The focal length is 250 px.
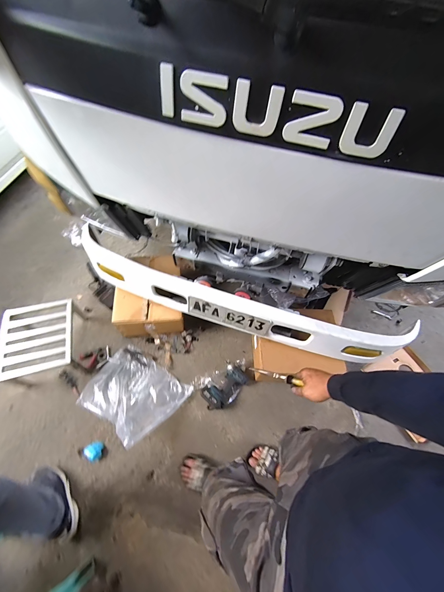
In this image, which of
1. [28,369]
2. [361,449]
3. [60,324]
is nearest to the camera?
[361,449]

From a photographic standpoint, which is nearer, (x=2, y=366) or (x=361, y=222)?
(x=361, y=222)

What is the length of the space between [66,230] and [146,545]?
1786 millimetres

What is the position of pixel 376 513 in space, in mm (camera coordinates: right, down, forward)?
(157, 221, 255)

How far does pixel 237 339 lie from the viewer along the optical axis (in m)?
1.455

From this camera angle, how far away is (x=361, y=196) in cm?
60.5

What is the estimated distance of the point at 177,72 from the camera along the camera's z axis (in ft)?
1.569

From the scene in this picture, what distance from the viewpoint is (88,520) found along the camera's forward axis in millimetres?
1045

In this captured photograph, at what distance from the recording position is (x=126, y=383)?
1.289 metres

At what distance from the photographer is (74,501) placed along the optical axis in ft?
3.456

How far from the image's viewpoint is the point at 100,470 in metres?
1.121

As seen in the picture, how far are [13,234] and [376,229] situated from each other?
2.110 metres

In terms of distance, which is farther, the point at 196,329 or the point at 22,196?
the point at 22,196

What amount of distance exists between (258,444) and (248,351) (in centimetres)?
44.6

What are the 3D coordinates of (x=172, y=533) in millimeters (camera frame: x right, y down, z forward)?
(-183, 870, 921)

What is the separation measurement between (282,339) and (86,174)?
3.344ft

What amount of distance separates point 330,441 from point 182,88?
2.525 ft

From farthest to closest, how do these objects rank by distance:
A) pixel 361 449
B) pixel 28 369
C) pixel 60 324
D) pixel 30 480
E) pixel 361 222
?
pixel 60 324, pixel 28 369, pixel 30 480, pixel 361 222, pixel 361 449

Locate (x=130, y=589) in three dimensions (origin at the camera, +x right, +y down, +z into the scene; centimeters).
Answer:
(-30.0, 96.1, 82.2)

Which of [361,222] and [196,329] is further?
[196,329]

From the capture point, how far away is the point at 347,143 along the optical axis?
1.608 ft

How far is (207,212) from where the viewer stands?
0.768m

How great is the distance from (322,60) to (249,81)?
12.4 centimetres
